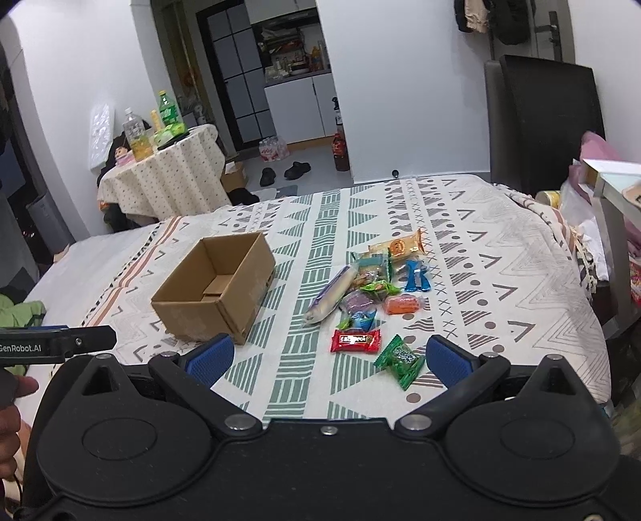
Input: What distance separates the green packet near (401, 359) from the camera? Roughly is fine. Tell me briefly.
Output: It's about 14 in away.
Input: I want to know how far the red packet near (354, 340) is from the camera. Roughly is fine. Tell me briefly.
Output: The camera is 16 in from the red packet near (354, 340).
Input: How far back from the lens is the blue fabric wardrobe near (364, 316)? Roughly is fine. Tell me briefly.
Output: I don't see the blue fabric wardrobe anywhere in the frame.
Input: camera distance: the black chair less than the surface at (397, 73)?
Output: yes
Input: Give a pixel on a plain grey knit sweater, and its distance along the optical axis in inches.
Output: I don't see a plain grey knit sweater.
